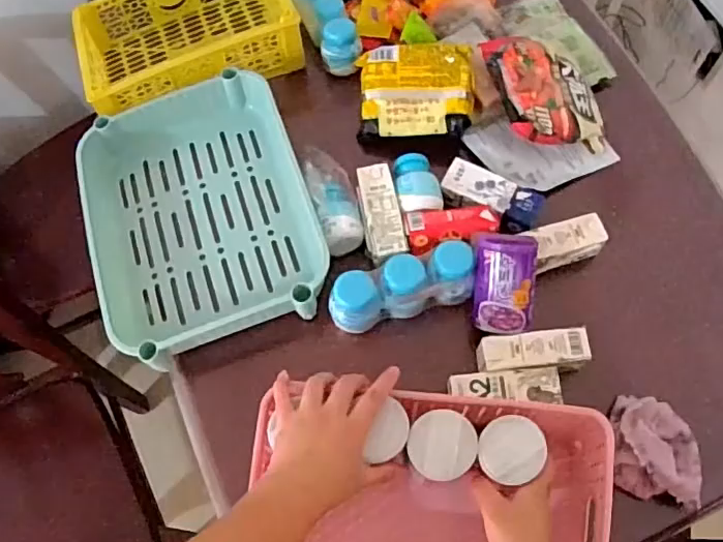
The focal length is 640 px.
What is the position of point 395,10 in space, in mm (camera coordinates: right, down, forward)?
(43, -383, 867)

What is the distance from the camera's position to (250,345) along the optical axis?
2.490 feet

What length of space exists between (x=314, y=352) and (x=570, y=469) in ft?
1.088

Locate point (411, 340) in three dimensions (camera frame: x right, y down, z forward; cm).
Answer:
(6.0, 8.4, 76.1)

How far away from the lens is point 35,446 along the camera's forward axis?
0.989 metres

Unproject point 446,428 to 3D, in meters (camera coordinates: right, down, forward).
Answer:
(0.079, 0.146, 0.574)

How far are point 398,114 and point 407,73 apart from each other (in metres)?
0.056

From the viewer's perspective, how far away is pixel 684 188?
82.0cm

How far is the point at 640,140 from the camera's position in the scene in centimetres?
85.0

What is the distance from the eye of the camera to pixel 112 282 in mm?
733

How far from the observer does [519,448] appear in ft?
1.843

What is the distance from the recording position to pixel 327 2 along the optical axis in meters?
0.846

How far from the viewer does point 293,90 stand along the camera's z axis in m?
0.942

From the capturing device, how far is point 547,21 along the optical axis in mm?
909
